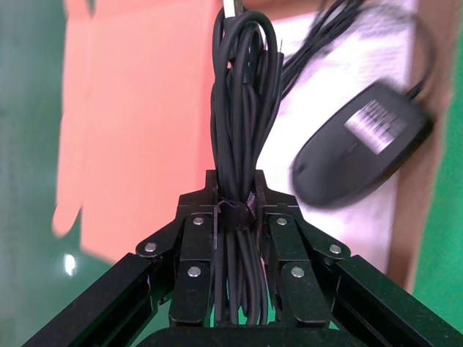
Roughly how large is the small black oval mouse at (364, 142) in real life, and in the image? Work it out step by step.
Real size ≈ 10.1 cm
Endpoints: (303, 200), (410, 100)
Size in pixels = √((410 − 303)² + (200 − 100)²) = 146 px
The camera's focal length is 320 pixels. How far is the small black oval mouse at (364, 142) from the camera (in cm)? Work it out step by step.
Distance = focal length × real size / size in pixels = 320 × 10.1 / 146 = 22.1 cm
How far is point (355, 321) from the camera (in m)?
0.10
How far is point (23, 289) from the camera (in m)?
0.63
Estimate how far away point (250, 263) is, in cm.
15.0
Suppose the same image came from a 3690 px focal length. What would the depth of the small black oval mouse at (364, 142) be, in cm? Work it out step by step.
Distance = focal length × real size / size in pixels = 3690 × 10.1 / 146 = 255.3 cm
